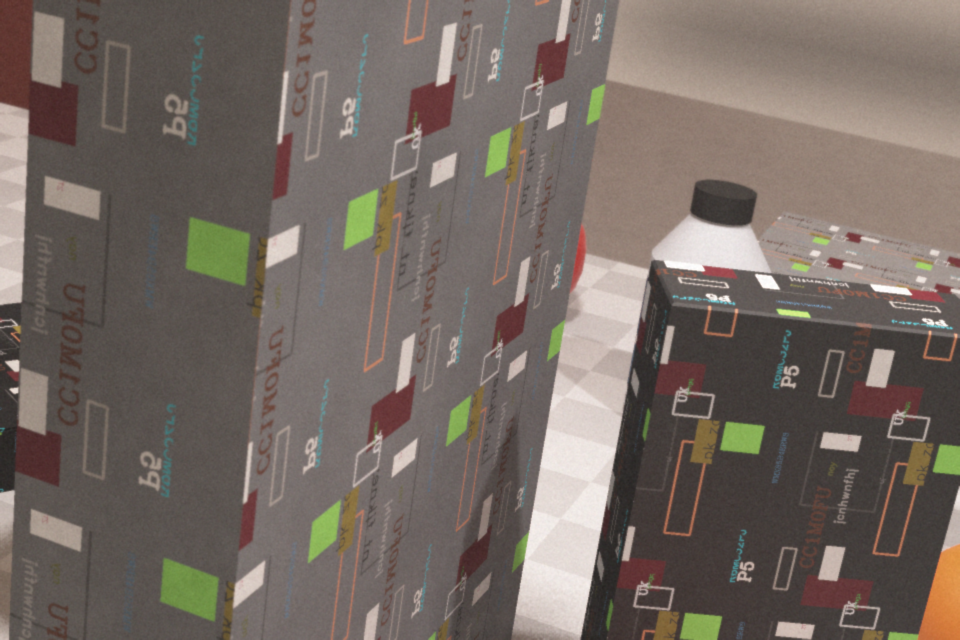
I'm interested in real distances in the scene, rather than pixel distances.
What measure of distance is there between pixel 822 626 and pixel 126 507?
8.74 inches

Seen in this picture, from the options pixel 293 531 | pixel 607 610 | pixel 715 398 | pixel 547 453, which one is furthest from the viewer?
pixel 547 453

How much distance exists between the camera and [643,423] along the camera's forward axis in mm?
458

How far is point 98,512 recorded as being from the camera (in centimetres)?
36.6

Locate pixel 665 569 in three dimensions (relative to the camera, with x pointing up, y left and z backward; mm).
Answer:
(-73, -54, -469)

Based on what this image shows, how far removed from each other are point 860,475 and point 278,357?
0.640 feet

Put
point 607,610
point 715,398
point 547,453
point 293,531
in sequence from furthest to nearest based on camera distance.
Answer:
point 547,453 → point 607,610 → point 715,398 → point 293,531

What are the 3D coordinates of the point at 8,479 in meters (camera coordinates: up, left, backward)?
(-0.064, 0.190, -0.644)

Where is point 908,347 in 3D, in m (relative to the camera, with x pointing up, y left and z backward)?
(-0.008, -0.120, -0.446)

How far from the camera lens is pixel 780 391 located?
0.449 metres

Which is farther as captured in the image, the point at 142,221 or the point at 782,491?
the point at 782,491

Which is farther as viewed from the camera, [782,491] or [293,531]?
[782,491]

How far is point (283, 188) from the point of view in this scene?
0.327 metres

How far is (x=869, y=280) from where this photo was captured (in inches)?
34.19

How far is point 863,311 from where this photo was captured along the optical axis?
1.488 feet

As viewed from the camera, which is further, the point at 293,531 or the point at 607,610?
the point at 607,610

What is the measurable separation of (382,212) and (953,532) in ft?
1.458

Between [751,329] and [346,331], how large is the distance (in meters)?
0.126

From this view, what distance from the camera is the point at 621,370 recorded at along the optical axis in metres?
0.857

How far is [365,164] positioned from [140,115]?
54 mm

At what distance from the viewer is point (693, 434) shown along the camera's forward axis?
45.3cm

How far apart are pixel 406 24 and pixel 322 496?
11.5 centimetres

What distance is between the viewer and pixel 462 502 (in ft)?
1.607
